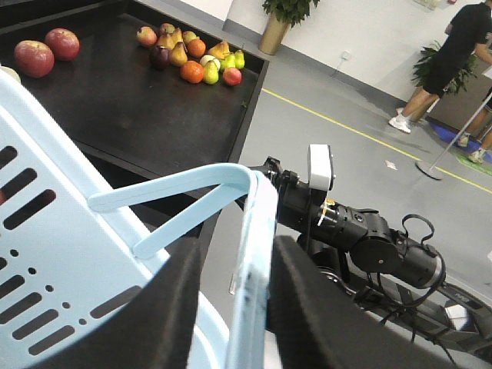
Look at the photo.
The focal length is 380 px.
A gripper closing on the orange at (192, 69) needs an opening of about 3.4 inches.
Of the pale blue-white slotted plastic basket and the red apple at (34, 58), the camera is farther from the red apple.
